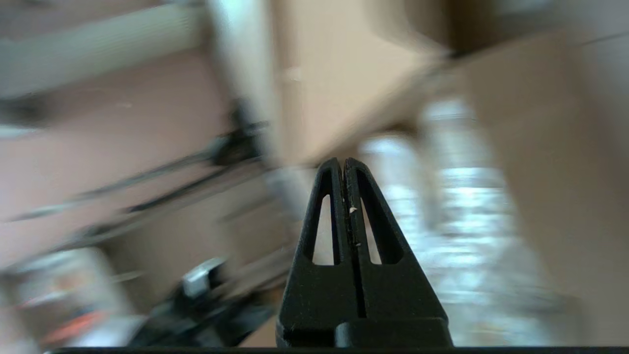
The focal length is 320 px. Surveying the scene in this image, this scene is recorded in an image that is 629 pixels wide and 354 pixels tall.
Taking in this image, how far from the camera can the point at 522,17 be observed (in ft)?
0.73

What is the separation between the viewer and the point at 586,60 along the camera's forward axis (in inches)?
7.93

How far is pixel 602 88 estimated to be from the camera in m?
0.20

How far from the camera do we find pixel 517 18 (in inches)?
8.89

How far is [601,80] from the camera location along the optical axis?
20.0 centimetres
